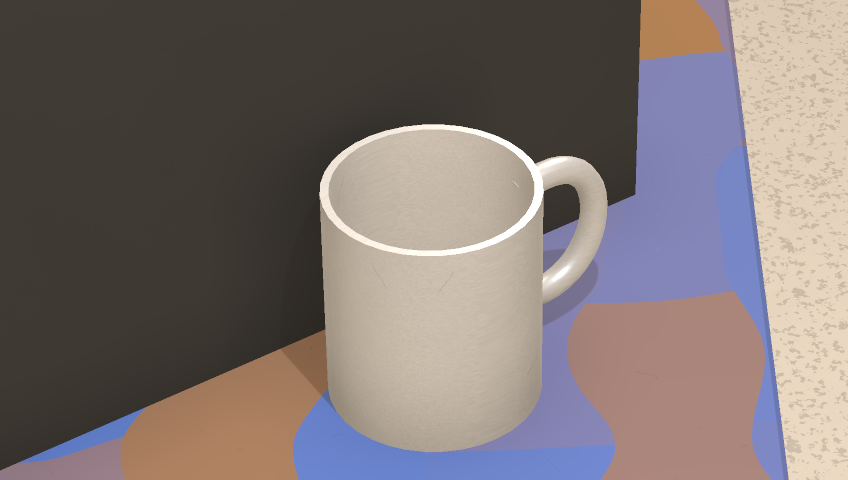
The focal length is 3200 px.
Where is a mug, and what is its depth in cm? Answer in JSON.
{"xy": [450, 310], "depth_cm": 107.7}
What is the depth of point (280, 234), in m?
1.13
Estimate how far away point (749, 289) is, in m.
1.18
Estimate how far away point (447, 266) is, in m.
1.06
